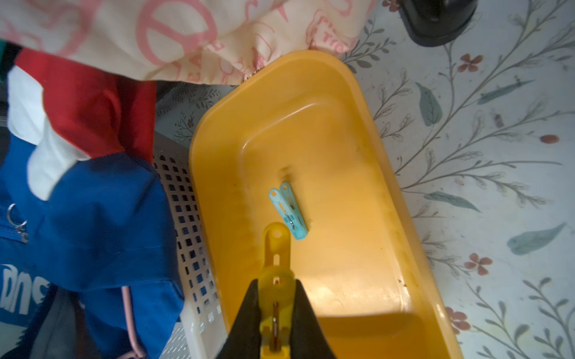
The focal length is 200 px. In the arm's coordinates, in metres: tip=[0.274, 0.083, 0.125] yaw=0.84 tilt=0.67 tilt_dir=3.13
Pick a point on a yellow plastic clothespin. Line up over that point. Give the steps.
Yellow plastic clothespin: at (276, 281)
Going straight down, the gripper lands at: (334, 235)
Error right in the image ≈ 0.008 m, after correcting for the viewing angle (in raw pixels, the point is left of the landing spot)
Error up in the image ≈ 0.012 m, after correcting for the viewing angle (in raw pixels, the point is below the landing spot)
Image right, in the arm's axes = (cos(yaw), sin(yaw)) = (cos(0.84), sin(0.84)) = (0.667, 0.745)
Image up, in the arm's axes = (-sin(yaw), cos(yaw)) = (-0.745, 0.667)
Move = error right × image right + error up × image up = 0.008 × (0.667, 0.745) + 0.012 × (-0.745, 0.667) = (-0.004, 0.014) m
Target = tip + move = (0.274, 0.083) + (-0.004, 0.014) = (0.270, 0.097) m
Length of the move = √((-0.004)² + 0.014²) = 0.015 m
Lined up already (within 0.02 m)? 0.015 < 0.02, so yes
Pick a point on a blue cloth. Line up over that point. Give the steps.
Blue cloth: at (100, 244)
Going straight down, the gripper lands at: (334, 235)
Error right in the image ≈ -0.111 m
Error up in the image ≈ 0.010 m, after correcting for the viewing angle (in raw pixels, the point is below the landing spot)
Image right, in the arm's axes = (cos(yaw), sin(yaw)) = (cos(0.84), sin(0.84)) = (0.667, 0.745)
Image up, in the arm's axes = (-sin(yaw), cos(yaw)) = (-0.745, 0.667)
Move = error right × image right + error up × image up = -0.111 × (0.667, 0.745) + 0.010 × (-0.745, 0.667) = (-0.081, -0.076) m
Target = tip + move = (0.274, 0.083) + (-0.081, -0.076) = (0.193, 0.007) m
Length of the move = √((-0.081)² + (-0.076)²) = 0.111 m
Lined up already (within 0.02 m)? 0.111 ≥ 0.02, so no
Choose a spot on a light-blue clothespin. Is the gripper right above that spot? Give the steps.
Light-blue clothespin: at (282, 197)
Going straight down, the gripper lands at: (334, 235)
Error right in the image ≈ -0.045 m
Error up in the image ≈ 0.034 m
Image right, in the arm's axes = (cos(yaw), sin(yaw)) = (cos(0.84), sin(0.84)) = (0.667, 0.745)
Image up, in the arm's axes = (-sin(yaw), cos(yaw)) = (-0.745, 0.667)
Move = error right × image right + error up × image up = -0.045 × (0.667, 0.745) + 0.034 × (-0.745, 0.667) = (-0.055, -0.011) m
Target = tip + move = (0.274, 0.083) + (-0.055, -0.011) = (0.219, 0.072) m
Length of the move = √((-0.055)² + (-0.011)²) = 0.056 m
Lined up (within 0.02 m)? 0.056 ≥ 0.02, so no
